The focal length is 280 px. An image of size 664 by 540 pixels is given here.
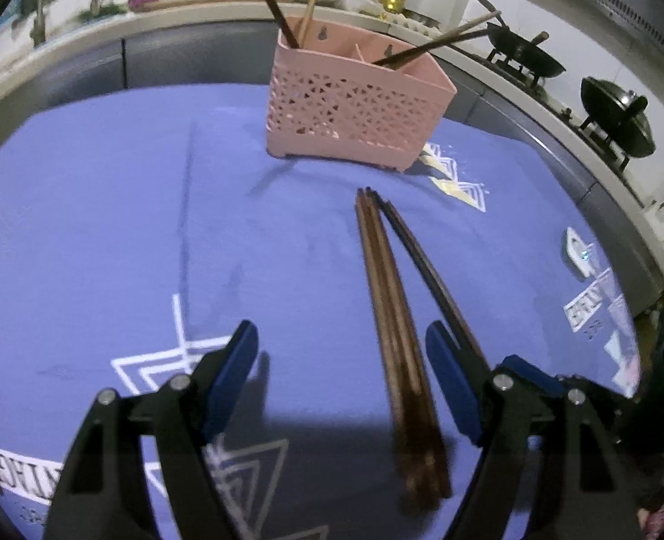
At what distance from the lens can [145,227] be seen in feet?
0.54

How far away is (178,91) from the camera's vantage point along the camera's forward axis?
0.28m

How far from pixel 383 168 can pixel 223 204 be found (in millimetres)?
163

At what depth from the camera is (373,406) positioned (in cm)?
14.8

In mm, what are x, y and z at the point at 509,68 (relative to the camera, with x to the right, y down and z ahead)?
(573, -650, 590)

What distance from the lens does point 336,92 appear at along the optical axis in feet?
0.62

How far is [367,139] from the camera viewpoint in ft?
0.77

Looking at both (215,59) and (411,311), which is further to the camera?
(215,59)

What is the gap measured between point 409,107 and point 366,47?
98 millimetres

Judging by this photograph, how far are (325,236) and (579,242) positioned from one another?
0.41 meters

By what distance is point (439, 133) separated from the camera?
1.234 feet

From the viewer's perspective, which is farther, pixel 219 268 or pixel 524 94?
pixel 524 94

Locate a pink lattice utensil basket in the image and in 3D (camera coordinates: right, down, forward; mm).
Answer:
[355,104], at (18, -135, 200)

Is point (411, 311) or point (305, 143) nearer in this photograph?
point (411, 311)

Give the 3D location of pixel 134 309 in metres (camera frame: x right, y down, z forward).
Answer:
(-0.119, 0.025, 0.136)

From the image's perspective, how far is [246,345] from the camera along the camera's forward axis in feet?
0.34

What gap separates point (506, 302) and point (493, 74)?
0.63m

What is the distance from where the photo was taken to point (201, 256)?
16.6 centimetres
